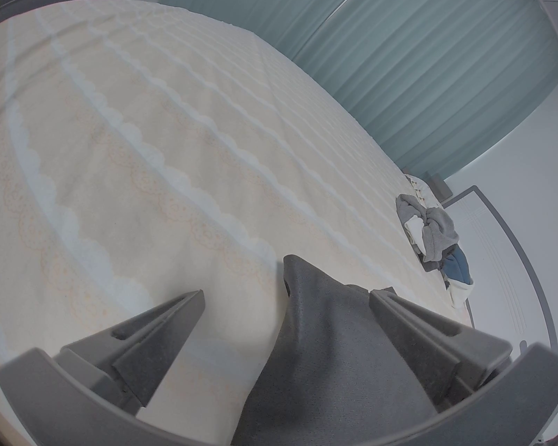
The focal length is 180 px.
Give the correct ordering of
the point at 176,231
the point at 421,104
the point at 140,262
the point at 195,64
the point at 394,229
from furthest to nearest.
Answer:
the point at 421,104 > the point at 394,229 > the point at 195,64 > the point at 176,231 > the point at 140,262

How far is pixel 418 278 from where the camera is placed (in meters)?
0.33

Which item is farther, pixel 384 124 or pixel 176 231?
pixel 384 124

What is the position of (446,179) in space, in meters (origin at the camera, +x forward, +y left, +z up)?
(1.274, -1.573, 0.375)

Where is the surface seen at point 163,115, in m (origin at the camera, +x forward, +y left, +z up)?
(0.134, 0.109, 0.097)

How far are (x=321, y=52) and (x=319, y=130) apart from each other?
119.4cm

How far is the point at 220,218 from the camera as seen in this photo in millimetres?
128

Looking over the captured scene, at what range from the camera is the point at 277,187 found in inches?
7.19

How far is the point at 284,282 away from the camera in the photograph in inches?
5.32

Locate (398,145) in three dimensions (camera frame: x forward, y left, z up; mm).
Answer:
(1247, -1007, 636)

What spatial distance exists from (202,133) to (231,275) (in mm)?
132

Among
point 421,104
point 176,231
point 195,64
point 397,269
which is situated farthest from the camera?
point 421,104

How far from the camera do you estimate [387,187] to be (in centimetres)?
51.5

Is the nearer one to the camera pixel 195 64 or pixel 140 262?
pixel 140 262

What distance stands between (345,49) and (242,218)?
1509 mm

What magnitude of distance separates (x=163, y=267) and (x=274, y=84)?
0.45 m

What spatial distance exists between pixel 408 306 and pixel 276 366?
0.264 ft

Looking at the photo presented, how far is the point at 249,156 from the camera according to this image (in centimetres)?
17.8

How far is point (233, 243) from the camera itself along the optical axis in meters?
0.13

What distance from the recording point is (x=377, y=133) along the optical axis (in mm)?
1243

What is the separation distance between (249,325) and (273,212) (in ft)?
0.31

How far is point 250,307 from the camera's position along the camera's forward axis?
11.1cm

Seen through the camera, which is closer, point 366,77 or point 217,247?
point 217,247
